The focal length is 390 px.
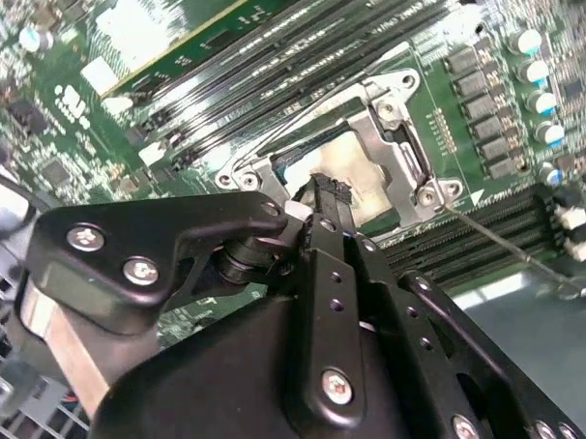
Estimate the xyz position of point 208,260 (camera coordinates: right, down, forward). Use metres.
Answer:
(-0.023, 0.011, 0.107)

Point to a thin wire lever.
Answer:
[512,248]

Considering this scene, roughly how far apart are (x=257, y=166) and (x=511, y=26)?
0.12m

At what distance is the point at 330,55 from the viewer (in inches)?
6.14

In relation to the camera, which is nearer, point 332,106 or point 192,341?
point 192,341

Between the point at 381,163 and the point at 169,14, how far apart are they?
0.348ft

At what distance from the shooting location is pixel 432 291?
11.6 centimetres

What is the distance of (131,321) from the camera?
66 mm

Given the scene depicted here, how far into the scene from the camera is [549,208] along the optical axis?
169 mm

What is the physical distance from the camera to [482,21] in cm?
14.8

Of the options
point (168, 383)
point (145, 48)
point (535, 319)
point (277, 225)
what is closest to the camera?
point (168, 383)

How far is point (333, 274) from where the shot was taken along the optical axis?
0.09 m

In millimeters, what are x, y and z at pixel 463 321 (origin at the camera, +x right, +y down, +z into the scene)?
(48, 29, 108)

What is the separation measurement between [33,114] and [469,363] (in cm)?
20.4

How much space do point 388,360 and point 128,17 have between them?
0.528 feet

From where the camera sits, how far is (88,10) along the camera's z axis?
156mm

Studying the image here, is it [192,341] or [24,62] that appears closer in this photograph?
[192,341]

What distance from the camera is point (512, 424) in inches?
3.20
